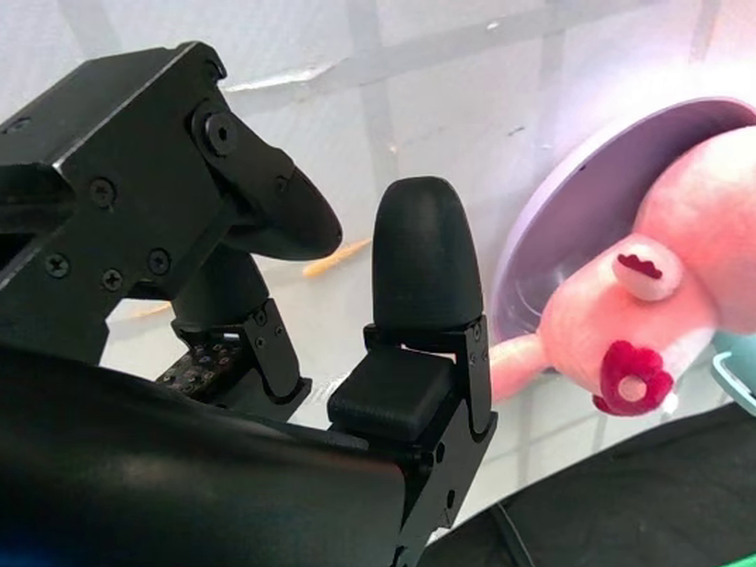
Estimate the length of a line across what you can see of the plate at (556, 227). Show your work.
Real span: about 15.0 cm
Edges: (492, 296), (710, 99)
Span in pixels = sqrt((710 - 492)^2 + (296 - 99)^2) = 294 px
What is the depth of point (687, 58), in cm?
29.7
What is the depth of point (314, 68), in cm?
21.8
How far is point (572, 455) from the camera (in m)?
0.585
